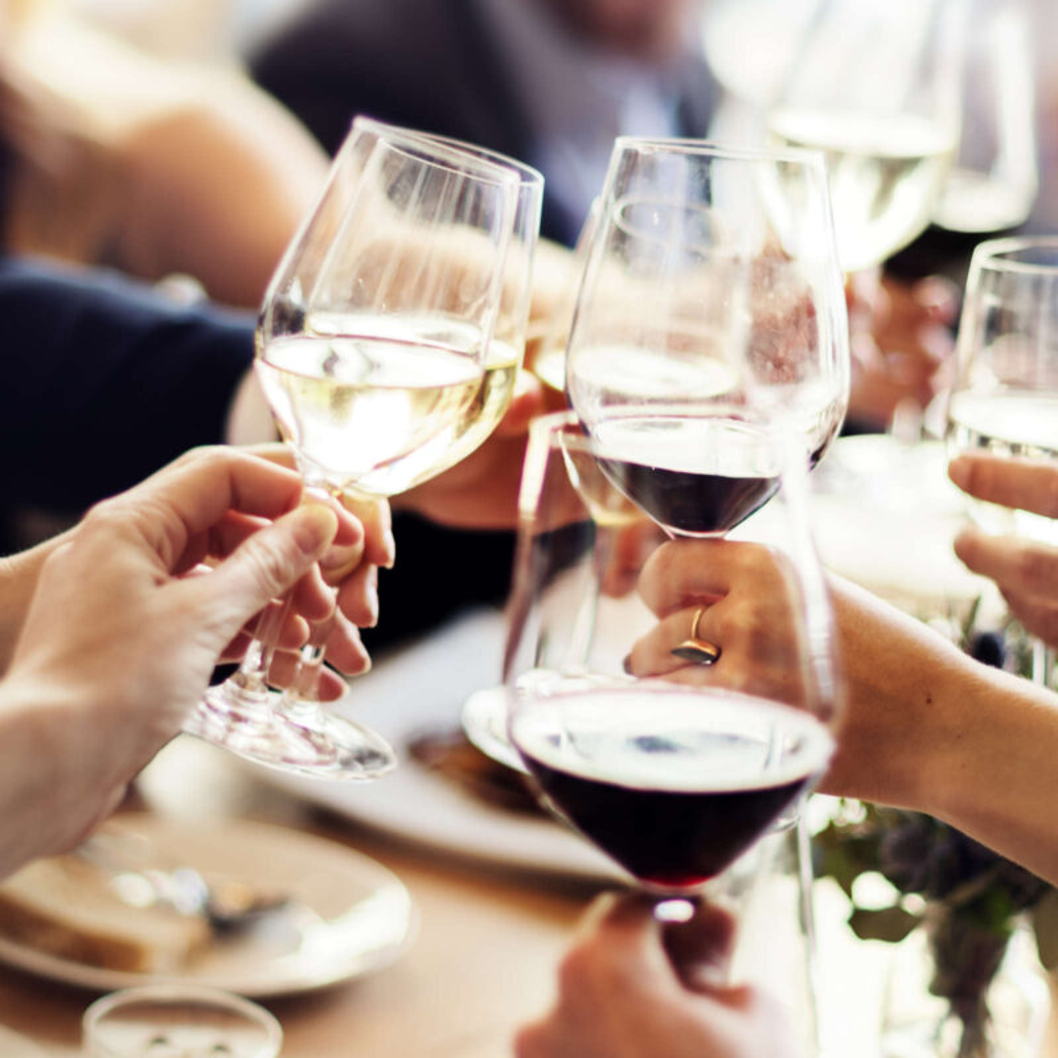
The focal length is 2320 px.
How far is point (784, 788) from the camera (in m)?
0.61
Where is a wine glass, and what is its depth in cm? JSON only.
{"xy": [373, 382], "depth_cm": 73.0}
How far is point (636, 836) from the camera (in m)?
0.62
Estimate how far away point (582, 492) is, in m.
0.63
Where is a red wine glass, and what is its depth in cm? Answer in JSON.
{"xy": [639, 683], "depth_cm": 62.2}
